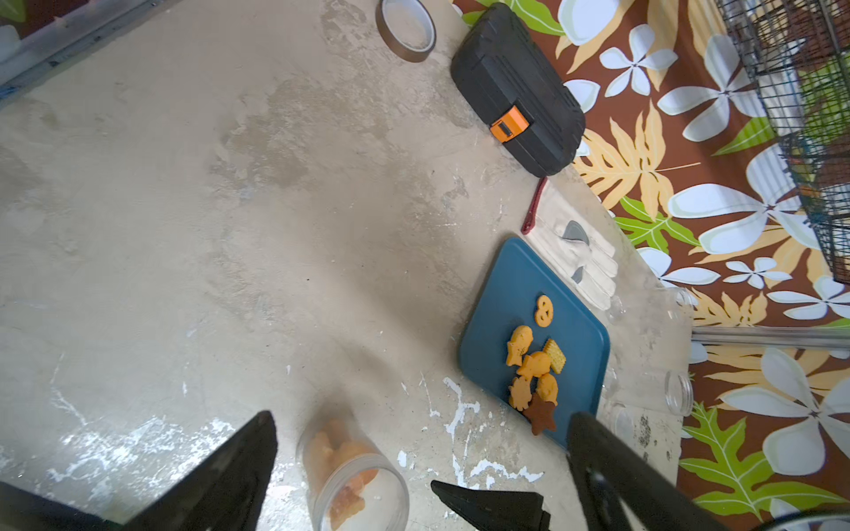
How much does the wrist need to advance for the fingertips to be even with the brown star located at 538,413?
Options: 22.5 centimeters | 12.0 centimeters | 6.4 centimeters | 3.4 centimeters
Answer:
22.5 centimeters
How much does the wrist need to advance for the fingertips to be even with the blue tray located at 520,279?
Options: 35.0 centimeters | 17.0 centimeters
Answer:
35.0 centimeters
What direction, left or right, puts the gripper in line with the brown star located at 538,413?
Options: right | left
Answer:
right
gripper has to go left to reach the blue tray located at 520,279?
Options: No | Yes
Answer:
No
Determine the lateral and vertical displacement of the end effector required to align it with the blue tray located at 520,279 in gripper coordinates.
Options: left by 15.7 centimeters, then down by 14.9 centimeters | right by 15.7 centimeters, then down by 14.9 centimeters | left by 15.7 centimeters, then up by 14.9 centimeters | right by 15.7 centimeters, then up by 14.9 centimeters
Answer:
right by 15.7 centimeters, then down by 14.9 centimeters
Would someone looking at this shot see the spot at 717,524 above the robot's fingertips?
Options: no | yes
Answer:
no
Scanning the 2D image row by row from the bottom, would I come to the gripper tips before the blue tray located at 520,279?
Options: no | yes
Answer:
yes
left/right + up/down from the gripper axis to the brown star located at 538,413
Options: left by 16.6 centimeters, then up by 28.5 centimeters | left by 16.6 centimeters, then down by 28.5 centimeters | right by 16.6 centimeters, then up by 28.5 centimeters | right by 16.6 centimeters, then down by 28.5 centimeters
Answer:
right by 16.6 centimeters, then down by 28.5 centimeters
